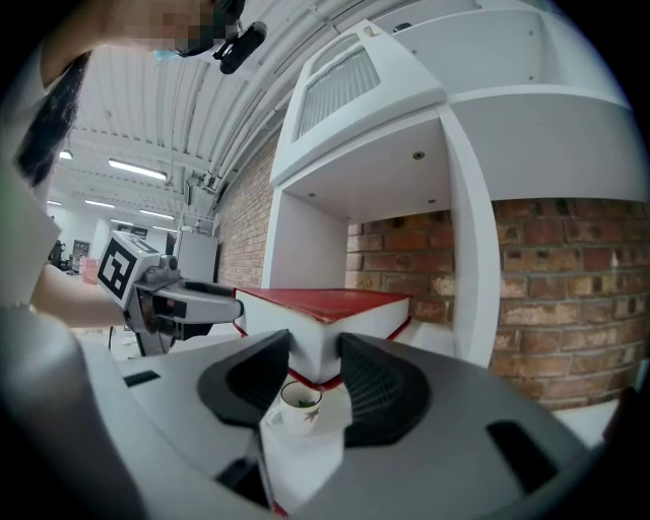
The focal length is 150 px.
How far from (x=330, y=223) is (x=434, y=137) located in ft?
0.880

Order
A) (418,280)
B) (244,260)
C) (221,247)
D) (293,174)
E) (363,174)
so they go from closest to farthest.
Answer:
(363,174) < (293,174) < (418,280) < (244,260) < (221,247)

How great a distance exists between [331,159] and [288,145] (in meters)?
0.125

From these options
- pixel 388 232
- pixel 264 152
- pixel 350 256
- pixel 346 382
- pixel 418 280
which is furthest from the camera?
pixel 264 152

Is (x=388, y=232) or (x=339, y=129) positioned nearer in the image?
(x=339, y=129)

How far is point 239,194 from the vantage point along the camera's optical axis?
1698 mm

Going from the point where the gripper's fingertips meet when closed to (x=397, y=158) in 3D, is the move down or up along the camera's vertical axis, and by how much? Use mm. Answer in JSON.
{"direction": "up", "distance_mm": 177}

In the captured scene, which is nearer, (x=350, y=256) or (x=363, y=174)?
(x=363, y=174)

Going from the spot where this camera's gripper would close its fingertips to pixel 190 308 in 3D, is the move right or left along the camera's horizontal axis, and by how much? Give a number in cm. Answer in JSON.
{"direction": "left", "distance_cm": 13.3}

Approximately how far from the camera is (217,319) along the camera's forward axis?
0.151 m

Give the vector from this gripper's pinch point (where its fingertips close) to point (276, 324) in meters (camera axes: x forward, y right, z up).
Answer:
(0.008, -0.026, 0.001)

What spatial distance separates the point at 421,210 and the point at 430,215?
0.309 ft

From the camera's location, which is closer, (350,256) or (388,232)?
(388,232)

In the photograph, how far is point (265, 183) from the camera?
44.45 inches

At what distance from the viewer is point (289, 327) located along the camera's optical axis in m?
0.107

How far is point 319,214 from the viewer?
1.089 feet

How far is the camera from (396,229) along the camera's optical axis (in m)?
0.398

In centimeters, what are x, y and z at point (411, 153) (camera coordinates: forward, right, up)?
(14.4, 11.0, 12.4)

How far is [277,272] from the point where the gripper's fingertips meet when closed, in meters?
0.166

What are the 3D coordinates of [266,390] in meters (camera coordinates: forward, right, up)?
(0.069, -0.029, -0.075)

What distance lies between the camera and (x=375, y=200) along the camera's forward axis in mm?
269

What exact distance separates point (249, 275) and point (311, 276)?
931 mm

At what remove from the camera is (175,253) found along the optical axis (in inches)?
59.30

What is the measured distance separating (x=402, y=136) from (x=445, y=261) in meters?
0.309

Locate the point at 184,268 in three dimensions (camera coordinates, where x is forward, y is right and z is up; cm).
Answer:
(155.1, -166.3, -11.7)

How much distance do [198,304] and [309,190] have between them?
237mm

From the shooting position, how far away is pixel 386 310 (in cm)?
14.1
